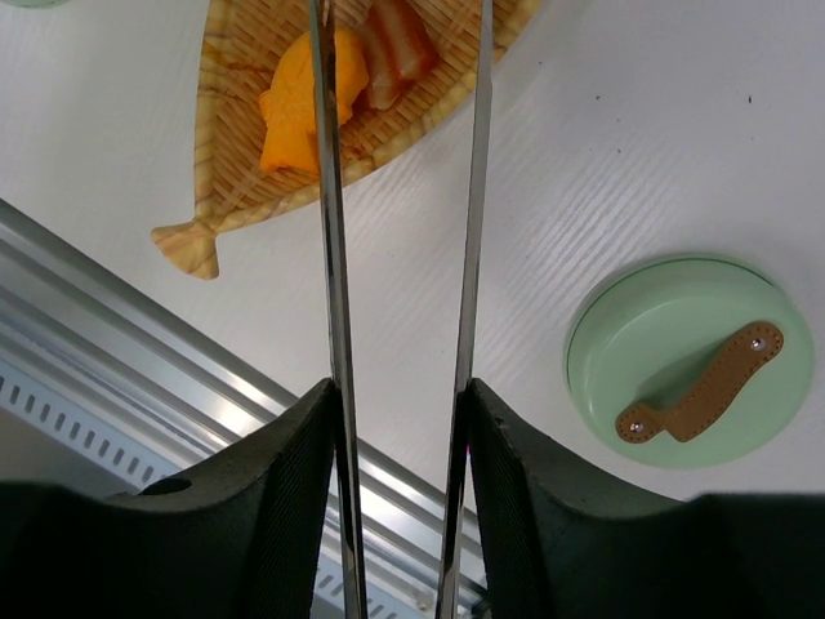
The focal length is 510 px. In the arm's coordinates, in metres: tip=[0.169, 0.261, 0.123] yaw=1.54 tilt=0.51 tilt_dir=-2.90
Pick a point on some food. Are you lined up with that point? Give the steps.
Food: at (402, 54)
Spot straight below the gripper: (435, 271)
Error right in the image ≈ -0.014 m
Error up in the image ≈ 0.096 m
Image right, in the arm's axes = (cos(yaw), sin(yaw)) = (cos(1.54), sin(1.54)) = (0.031, 1.000)
Image up, in the arm's axes = (-sin(yaw), cos(yaw)) = (-1.000, 0.031)
Move = error right · image right + error up · image up = -0.014 · (0.031, 1.000) + 0.096 · (-1.000, 0.031) = (-0.096, -0.011) m
Target = tip + move = (0.169, 0.261) + (-0.096, -0.011) = (0.073, 0.250) m
Length of the move = √((-0.096)² + (-0.011)²) = 0.097 m
Lined up (within 0.02 m)? 0.097 ≥ 0.02, so no
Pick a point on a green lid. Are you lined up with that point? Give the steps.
Green lid: at (651, 332)
Spot straight below the gripper: (435, 271)
Error right in the image ≈ 0.100 m
Error up in the image ≈ -0.015 m
Image right, in the arm's axes = (cos(yaw), sin(yaw)) = (cos(1.54), sin(1.54)) = (0.031, 1.000)
Image up, in the arm's axes = (-sin(yaw), cos(yaw)) = (-1.000, 0.031)
Move = error right · image right + error up · image up = 0.100 · (0.031, 1.000) + (-0.015) · (-1.000, 0.031) = (0.018, 0.100) m
Target = tip + move = (0.169, 0.261) + (0.018, 0.100) = (0.187, 0.361) m
Length of the move = √(0.018² + 0.100²) = 0.102 m
Lined up (within 0.02 m)? 0.102 ≥ 0.02, so no
